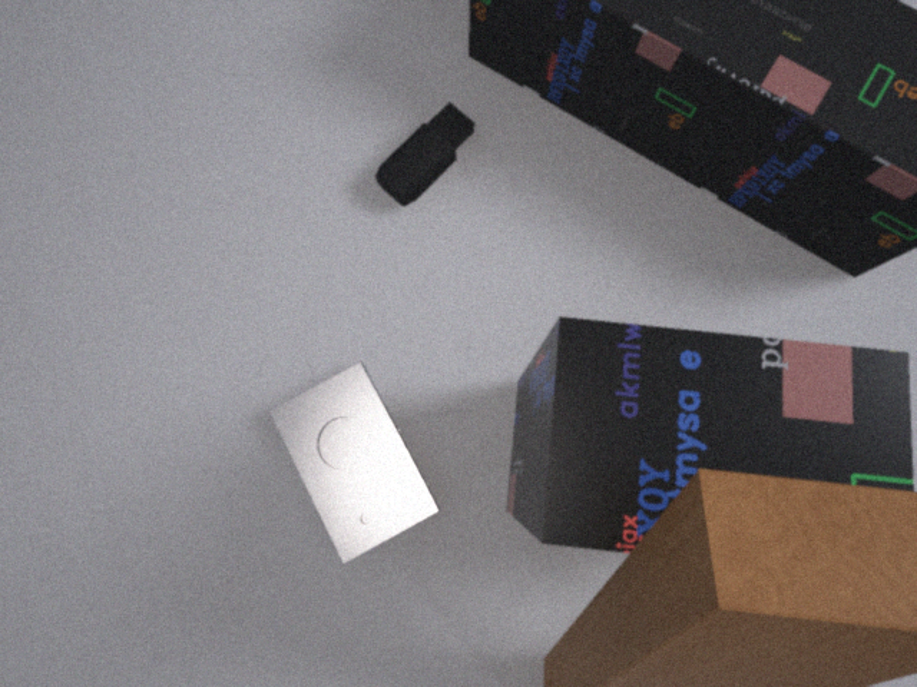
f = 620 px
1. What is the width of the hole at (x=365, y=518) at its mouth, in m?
approx. 0.005 meters
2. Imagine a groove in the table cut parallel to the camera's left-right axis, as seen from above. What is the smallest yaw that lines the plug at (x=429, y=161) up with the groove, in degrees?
approx. 47°
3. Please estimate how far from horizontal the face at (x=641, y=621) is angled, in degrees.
approx. 90°
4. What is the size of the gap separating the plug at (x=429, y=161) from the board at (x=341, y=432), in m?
approx. 0.084 meters
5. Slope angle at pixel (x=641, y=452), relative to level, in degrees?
approx. 0°
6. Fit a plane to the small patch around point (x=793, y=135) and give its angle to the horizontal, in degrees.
approx. 90°
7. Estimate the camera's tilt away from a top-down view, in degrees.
approx. 11°
